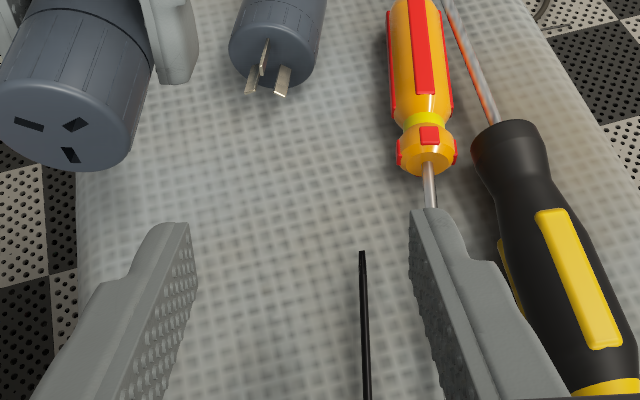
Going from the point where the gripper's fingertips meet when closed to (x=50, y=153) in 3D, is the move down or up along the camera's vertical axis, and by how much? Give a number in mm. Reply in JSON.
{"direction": "up", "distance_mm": 27}

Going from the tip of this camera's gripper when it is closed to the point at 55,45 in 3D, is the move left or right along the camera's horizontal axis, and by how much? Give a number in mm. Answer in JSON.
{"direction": "left", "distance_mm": 68}

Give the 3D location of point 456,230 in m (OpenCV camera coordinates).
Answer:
(0.033, 0.007, 0.146)

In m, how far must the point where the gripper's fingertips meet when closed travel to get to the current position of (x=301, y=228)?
0.10

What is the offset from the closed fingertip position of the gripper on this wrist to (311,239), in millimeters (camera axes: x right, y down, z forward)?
(1, 4, 92)

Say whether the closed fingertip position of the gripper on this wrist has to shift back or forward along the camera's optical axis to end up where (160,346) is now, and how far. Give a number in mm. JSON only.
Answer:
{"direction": "back", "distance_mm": 39}

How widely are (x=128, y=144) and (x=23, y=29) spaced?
1.74 inches

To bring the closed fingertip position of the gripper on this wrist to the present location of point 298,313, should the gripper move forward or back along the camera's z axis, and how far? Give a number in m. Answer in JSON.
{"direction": "forward", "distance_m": 0.075}

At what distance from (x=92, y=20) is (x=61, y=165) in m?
0.05

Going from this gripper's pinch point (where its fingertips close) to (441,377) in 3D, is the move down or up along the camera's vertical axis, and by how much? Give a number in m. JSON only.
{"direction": "down", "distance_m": 0.023}

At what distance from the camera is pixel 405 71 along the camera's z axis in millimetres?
273

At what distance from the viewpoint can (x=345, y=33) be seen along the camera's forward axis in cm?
32.0

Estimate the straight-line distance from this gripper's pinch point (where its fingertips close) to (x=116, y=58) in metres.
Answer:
0.08

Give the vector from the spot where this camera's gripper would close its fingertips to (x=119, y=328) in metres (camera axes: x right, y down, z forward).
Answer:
(-0.033, 0.011, -0.048)

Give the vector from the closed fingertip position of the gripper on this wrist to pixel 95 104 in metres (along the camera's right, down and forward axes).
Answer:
(-0.056, -0.039, 0.003)

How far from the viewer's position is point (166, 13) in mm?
184

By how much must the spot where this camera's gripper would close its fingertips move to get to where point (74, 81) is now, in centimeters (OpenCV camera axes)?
(-6.1, -4.5, 0.1)

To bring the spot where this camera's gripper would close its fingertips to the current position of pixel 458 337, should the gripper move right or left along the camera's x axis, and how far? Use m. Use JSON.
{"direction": "right", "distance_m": 0.030}

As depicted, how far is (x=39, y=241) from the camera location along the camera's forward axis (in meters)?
0.65

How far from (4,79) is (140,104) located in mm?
38
